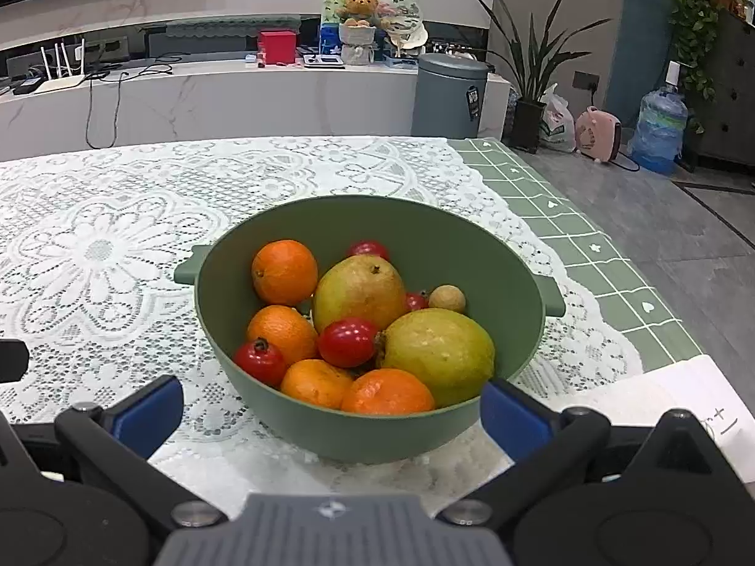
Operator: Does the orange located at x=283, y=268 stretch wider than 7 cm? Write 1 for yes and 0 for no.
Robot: 0
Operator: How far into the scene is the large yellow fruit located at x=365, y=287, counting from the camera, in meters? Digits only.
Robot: 0.277
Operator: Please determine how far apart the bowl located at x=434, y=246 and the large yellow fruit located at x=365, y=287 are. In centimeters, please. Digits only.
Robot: 7.8
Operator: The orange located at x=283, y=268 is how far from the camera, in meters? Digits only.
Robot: 0.285
